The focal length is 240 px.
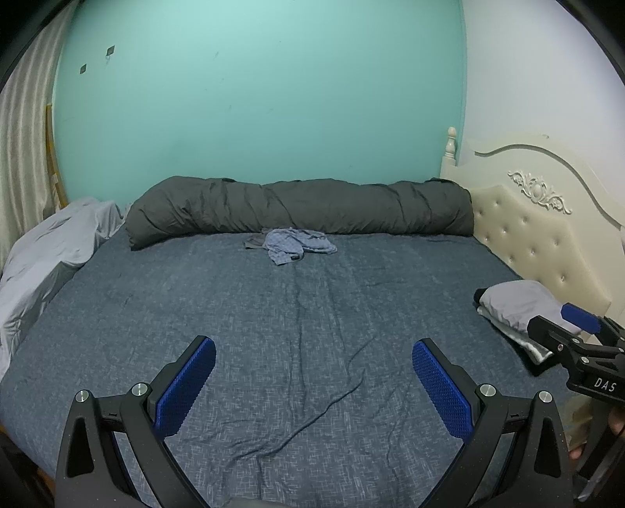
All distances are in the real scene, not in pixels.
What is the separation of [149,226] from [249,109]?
745 millimetres

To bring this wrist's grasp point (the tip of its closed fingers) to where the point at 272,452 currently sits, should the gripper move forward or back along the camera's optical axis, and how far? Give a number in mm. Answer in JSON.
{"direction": "forward", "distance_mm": 213}

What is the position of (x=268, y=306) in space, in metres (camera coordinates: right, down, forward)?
(-0.123, 0.101, 0.658)

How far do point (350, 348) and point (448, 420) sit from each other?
0.507 metres

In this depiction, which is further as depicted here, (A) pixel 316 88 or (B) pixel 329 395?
(A) pixel 316 88

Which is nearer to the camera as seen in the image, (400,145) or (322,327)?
(322,327)

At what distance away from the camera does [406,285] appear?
2.545 feet

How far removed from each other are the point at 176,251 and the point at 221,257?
0.201 m

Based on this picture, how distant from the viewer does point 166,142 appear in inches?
39.71

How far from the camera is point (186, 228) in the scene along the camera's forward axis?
90.6 cm

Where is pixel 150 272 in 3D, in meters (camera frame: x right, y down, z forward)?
(-0.579, 0.010, 0.728)

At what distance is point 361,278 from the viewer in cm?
80.1

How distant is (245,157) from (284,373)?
1074 mm

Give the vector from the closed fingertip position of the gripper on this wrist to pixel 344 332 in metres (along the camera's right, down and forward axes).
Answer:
(0.078, 0.126, 0.469)

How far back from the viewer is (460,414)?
2.42 inches

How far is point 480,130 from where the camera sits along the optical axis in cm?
97.2

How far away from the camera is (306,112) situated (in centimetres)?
105.8

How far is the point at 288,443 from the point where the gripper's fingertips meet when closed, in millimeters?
372

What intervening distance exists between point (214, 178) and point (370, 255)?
32.74 inches

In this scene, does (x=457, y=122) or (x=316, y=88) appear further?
(x=457, y=122)

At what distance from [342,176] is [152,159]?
108.3 cm

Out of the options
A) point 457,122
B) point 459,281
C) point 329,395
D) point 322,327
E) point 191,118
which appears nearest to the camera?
point 329,395

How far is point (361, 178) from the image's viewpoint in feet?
4.179

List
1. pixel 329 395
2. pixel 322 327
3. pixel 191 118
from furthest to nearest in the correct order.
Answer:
pixel 191 118
pixel 322 327
pixel 329 395

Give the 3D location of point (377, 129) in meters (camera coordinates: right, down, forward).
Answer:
(0.345, -0.751, 1.131)

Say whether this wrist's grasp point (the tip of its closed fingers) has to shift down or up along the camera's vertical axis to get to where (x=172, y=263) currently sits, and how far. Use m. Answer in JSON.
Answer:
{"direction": "up", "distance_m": 0.057}

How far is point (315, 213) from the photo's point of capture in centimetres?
102.3
